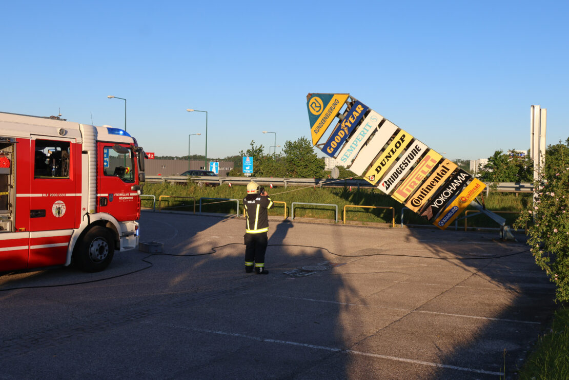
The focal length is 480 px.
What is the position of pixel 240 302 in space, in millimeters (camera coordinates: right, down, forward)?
(-730, 1875, 8039)

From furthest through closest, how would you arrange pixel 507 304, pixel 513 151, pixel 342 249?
pixel 513 151
pixel 342 249
pixel 507 304

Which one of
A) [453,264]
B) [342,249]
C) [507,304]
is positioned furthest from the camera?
[342,249]

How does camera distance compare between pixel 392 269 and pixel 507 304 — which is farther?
pixel 392 269

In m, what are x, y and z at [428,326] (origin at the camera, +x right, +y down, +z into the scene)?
(2.02, 1.91, 6.76)

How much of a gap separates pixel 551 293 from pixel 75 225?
30.7ft

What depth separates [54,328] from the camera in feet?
21.4

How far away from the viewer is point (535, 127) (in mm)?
17375

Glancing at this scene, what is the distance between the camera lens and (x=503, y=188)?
85.1 ft

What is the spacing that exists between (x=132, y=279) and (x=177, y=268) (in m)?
1.31

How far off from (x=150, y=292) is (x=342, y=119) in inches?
368

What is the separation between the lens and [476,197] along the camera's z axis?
57.0ft

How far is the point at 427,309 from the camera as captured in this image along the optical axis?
7.68 m

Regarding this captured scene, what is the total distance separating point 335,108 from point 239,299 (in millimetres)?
9092

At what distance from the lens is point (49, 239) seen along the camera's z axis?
31.2 feet

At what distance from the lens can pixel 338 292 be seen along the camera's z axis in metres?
8.88

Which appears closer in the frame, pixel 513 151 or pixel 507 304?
pixel 507 304

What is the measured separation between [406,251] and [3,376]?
1101 cm

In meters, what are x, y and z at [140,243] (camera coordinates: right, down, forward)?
(-3.98, 1.46, 13.32)

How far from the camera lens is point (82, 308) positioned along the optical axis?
7.57 metres

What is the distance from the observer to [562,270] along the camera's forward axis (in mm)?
6695

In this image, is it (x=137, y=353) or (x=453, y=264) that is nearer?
(x=137, y=353)

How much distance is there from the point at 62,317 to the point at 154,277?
303cm
